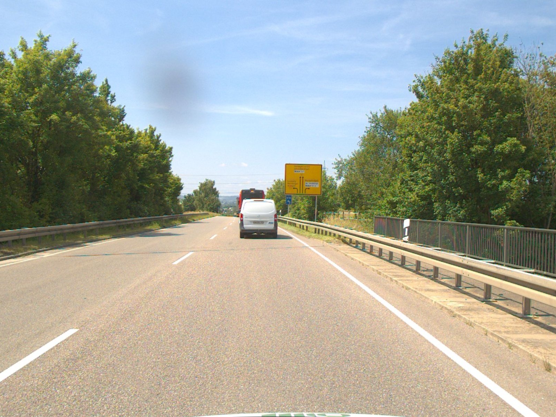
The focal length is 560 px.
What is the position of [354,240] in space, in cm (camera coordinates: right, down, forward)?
(306, 125, 2256)

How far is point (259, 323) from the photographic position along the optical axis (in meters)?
7.37

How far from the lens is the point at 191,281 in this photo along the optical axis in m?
11.5

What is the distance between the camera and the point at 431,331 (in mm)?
7024

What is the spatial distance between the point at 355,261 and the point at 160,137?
4281 centimetres

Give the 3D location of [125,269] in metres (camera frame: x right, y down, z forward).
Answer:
(-3.72, 1.42, 13.70)

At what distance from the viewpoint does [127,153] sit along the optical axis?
134ft

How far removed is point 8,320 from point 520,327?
664cm

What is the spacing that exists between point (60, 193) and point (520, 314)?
26.6 m

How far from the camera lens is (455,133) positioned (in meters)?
21.4

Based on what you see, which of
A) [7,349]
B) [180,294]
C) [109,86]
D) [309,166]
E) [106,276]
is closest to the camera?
[7,349]

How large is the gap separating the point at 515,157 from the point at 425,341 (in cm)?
1770

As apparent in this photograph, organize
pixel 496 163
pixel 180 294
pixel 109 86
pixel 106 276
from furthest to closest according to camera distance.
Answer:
pixel 109 86 > pixel 496 163 > pixel 106 276 > pixel 180 294

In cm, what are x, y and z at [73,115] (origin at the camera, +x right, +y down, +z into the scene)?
(-1074, -464, 2945)

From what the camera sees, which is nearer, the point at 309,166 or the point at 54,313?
the point at 54,313

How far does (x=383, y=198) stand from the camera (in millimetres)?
32430

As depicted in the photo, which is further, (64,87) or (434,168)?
(64,87)

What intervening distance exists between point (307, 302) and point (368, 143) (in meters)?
30.0

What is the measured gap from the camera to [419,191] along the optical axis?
26.2 metres

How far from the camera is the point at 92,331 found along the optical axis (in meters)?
6.87

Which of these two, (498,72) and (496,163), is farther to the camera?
(498,72)

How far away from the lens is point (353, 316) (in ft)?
26.0

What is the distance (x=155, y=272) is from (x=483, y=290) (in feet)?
23.3
